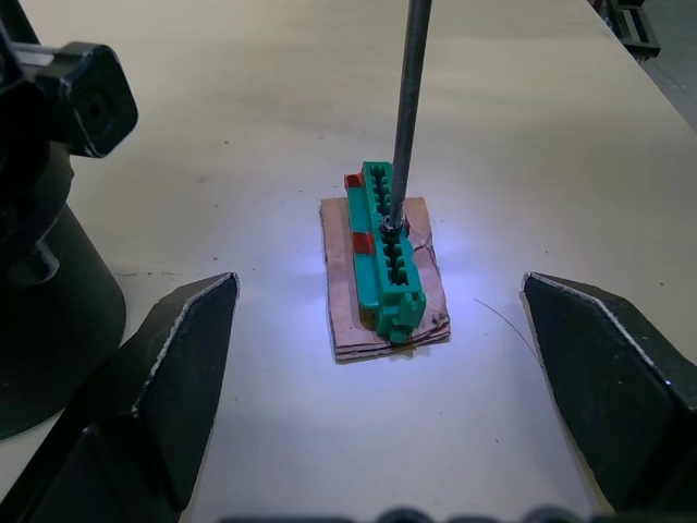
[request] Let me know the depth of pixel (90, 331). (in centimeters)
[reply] It's roughly 8.3 cm from the lens.
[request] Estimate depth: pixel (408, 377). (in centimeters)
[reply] Depth: 9.2 cm.
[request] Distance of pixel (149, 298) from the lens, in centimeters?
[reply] It's roughly 10.6 cm from the lens.
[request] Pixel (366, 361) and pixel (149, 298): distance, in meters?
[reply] Best guess: 0.056 m.
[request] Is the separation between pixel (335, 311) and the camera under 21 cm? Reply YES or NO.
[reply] YES
